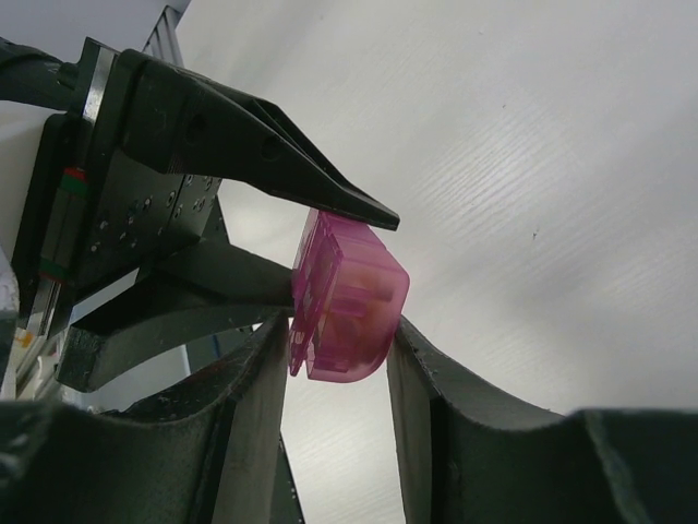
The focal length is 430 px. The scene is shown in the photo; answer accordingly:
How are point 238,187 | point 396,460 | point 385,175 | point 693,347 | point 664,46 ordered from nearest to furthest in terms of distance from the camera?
point 693,347, point 664,46, point 396,460, point 385,175, point 238,187

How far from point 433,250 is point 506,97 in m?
0.11

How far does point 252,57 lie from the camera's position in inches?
19.45

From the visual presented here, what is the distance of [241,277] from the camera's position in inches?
6.95

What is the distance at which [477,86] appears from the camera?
0.29 m

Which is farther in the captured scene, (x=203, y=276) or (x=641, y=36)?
(x=641, y=36)

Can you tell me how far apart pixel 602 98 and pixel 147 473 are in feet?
0.90

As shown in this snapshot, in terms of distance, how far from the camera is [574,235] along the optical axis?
23.6cm

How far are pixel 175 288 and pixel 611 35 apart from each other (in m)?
0.26

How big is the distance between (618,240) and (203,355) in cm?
40.6

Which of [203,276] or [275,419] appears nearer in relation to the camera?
[275,419]

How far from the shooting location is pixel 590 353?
0.733ft

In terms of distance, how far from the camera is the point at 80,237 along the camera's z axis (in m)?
0.10

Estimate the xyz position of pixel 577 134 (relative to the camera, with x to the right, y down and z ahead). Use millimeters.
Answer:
(130, -75, 241)

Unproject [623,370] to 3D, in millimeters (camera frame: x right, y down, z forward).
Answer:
(138, 53, 212)

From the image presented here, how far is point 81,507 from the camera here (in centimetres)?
3.8

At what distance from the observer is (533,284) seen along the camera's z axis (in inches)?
9.75

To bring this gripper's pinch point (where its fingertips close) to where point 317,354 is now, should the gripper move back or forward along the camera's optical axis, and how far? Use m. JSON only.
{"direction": "back", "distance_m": 0.026}

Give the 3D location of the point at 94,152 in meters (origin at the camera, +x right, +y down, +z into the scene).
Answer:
(-0.060, -0.027, 0.099)

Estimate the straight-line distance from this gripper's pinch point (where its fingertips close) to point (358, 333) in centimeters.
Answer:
2.8

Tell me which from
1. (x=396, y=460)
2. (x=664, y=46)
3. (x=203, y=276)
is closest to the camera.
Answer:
(x=203, y=276)

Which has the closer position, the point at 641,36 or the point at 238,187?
the point at 641,36

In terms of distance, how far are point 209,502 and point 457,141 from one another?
10.90 inches

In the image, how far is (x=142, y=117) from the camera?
98mm

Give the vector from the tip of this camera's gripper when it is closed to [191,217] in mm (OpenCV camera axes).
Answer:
(-61, -40, 27)

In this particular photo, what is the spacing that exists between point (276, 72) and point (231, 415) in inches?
17.75

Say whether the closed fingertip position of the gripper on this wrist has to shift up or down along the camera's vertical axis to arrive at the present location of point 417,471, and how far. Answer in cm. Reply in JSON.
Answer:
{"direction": "down", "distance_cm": 2.0}
